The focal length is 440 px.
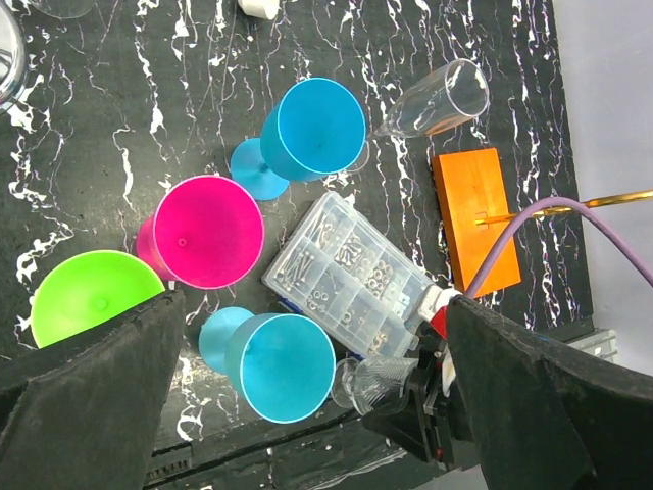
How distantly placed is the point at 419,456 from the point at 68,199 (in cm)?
41.6

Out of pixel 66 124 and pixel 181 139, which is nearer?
pixel 66 124

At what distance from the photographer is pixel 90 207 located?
1.423 ft

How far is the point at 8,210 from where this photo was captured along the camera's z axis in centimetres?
40.1

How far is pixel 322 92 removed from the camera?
1.293 feet

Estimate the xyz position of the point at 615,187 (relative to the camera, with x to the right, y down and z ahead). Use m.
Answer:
(0.509, -0.101, 0.776)

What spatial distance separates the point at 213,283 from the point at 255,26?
35.2 cm

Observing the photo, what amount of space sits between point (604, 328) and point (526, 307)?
0.225 meters

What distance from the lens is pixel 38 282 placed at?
0.409 metres

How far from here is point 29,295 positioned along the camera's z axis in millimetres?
405

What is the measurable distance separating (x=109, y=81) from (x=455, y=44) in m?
0.505

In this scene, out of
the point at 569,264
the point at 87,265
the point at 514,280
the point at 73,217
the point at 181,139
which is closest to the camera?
the point at 87,265

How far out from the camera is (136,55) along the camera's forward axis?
0.463m

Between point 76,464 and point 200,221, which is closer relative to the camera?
point 76,464

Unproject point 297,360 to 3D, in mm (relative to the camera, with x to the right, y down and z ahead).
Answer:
(-26, 103, 393)

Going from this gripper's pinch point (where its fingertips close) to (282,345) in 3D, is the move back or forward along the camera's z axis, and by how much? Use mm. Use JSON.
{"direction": "forward", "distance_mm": 256}

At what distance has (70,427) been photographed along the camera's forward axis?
81 mm

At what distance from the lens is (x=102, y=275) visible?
29.1 centimetres

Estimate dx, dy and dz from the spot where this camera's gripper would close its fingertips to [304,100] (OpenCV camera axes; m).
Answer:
(-0.016, -0.151, 0.254)

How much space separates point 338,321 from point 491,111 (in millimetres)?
442

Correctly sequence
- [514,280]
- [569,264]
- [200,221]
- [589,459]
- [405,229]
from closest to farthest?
[589,459]
[200,221]
[405,229]
[514,280]
[569,264]

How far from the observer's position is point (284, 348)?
0.403 m

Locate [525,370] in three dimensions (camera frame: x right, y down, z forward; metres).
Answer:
(0.042, 0.026, 0.093)

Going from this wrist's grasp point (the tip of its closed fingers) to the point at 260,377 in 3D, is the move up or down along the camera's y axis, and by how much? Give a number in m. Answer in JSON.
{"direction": "down", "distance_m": 0.100}

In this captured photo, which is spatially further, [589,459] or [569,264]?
[569,264]

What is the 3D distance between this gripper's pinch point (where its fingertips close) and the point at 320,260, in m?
0.359

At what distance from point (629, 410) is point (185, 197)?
329mm
